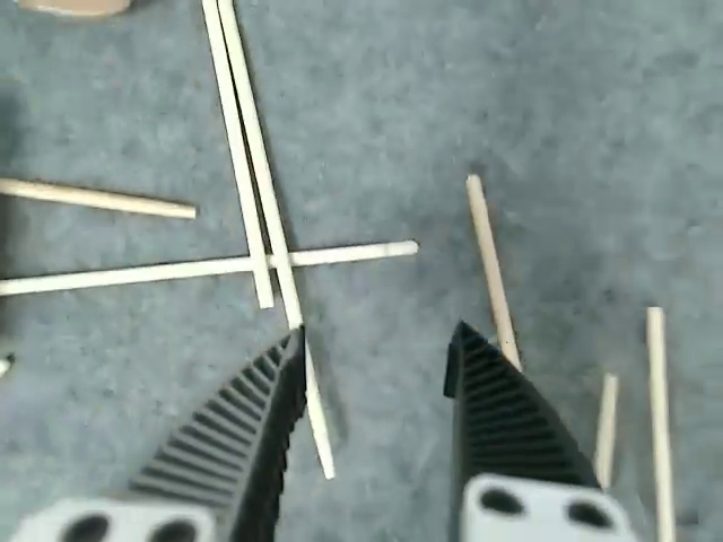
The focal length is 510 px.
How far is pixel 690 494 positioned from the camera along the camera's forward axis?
0.689 feet

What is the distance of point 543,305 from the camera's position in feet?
0.697

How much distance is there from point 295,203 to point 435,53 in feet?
0.277

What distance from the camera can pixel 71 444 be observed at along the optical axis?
0.683 feet

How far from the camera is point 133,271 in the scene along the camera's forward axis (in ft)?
0.671

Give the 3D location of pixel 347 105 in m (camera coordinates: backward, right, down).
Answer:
(-0.210, -0.005, -0.069)

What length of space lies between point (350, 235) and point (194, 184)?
0.067m

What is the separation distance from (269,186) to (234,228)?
23 millimetres

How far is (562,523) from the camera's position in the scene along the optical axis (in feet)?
0.228

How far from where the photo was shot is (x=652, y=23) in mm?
213

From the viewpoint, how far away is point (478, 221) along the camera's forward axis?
0.683ft

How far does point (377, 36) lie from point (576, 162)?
0.097 metres

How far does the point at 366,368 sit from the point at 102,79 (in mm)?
159

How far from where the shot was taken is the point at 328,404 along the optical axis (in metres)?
0.208

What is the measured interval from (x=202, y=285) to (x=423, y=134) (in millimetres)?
109

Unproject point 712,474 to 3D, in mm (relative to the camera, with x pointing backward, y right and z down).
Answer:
(-210, 146, 83)

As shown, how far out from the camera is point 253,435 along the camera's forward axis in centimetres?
9.3

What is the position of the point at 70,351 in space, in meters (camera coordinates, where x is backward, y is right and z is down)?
(-0.209, -0.117, 0.032)
